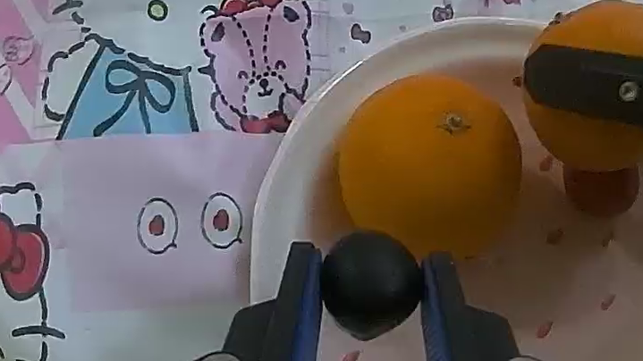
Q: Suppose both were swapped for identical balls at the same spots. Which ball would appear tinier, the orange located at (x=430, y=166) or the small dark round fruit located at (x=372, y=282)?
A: the orange
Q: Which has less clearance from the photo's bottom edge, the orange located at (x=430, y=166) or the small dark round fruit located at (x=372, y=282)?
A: the small dark round fruit
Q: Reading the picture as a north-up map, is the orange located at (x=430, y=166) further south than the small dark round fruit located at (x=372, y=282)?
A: no
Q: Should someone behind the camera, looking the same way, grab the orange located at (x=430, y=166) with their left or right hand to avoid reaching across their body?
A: right
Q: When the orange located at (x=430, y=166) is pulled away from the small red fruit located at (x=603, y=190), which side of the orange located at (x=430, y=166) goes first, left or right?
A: left
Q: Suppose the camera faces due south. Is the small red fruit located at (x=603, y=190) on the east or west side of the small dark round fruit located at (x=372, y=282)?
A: west
